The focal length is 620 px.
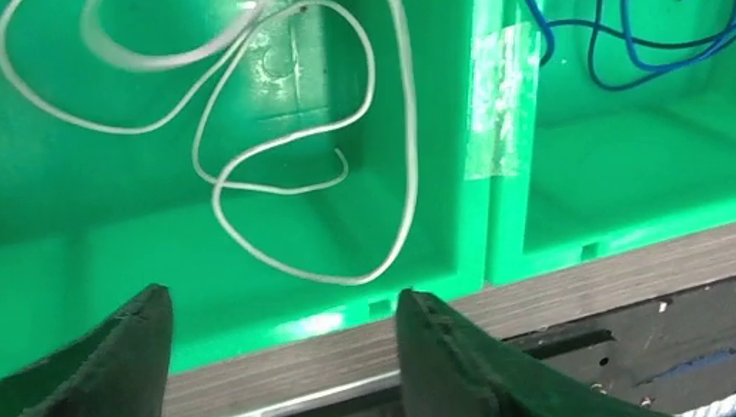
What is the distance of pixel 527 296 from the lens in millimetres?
323

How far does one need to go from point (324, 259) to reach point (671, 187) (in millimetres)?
125

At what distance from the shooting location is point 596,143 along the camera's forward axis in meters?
0.258

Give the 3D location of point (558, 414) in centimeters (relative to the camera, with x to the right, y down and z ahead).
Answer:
(2.1, 2.3, 7.1)

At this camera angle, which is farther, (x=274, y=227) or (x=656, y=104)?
(x=656, y=104)

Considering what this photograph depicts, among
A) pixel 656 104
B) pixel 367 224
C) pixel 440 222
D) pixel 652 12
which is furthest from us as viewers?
pixel 656 104

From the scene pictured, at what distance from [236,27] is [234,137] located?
0.131 feet

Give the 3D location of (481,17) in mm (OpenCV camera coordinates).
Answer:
(27, -45, 152)

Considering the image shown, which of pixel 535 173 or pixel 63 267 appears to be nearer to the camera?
pixel 63 267

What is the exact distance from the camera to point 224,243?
208 millimetres

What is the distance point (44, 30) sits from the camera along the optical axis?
188 mm

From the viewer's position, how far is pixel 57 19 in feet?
0.617

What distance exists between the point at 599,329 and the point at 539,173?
0.515 ft

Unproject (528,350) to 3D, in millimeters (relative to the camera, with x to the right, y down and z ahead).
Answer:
(85, 77, 340)

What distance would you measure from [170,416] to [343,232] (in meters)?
0.139

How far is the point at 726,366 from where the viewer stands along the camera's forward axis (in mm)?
414

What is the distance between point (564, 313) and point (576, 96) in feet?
0.412

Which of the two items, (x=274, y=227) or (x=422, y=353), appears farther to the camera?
(x=274, y=227)

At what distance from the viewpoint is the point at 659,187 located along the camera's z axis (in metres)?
0.227

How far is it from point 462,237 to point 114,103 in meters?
0.125

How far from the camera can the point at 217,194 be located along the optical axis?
8.97 inches

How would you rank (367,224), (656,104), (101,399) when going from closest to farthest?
(101,399) → (367,224) → (656,104)

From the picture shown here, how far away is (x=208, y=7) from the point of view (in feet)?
0.667
